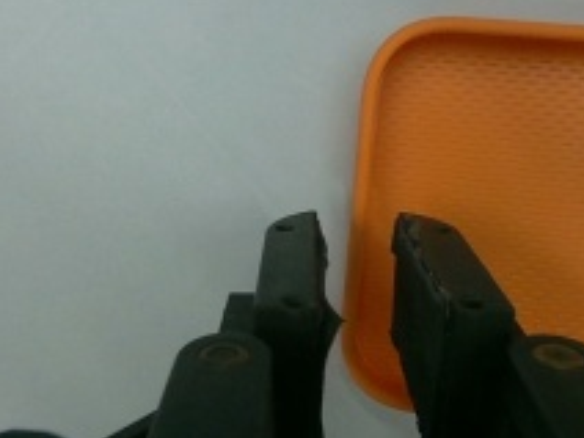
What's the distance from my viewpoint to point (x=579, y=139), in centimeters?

11.5

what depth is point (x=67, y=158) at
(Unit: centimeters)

12.7

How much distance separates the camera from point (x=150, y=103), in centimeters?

12.4

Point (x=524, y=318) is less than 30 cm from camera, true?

Yes.

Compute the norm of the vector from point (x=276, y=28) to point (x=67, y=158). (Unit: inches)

2.0

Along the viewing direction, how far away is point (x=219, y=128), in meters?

0.123

